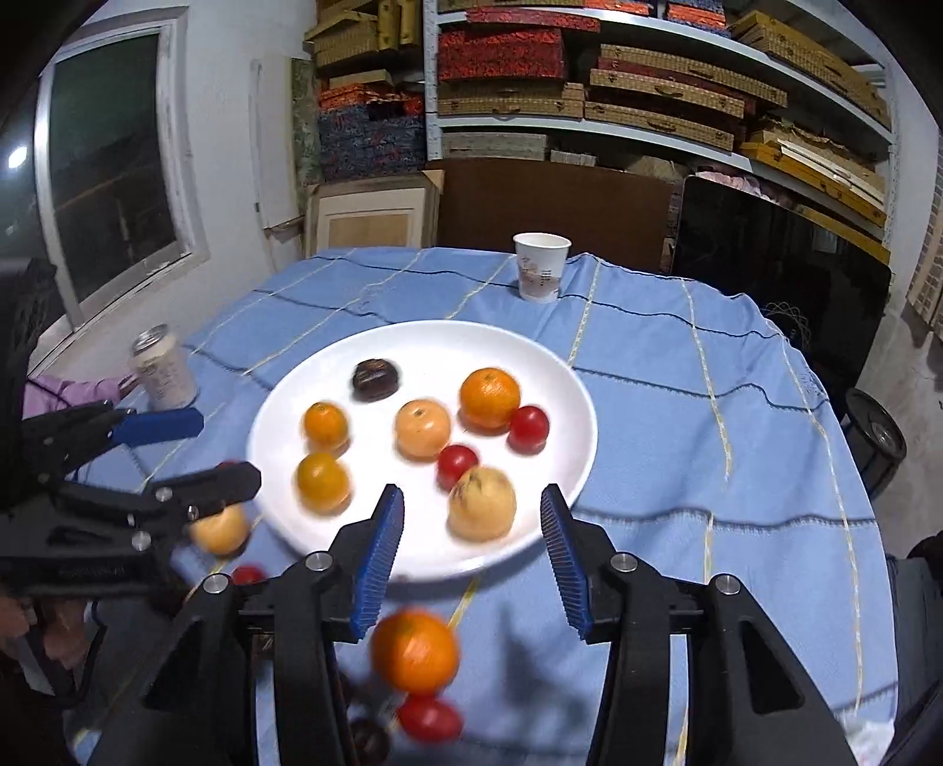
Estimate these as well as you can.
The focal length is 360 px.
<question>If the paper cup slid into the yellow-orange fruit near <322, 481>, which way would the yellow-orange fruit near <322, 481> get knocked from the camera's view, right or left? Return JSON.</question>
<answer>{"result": "left"}</answer>
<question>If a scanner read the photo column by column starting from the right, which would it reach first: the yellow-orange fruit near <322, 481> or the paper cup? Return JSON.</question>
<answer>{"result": "the paper cup"}</answer>
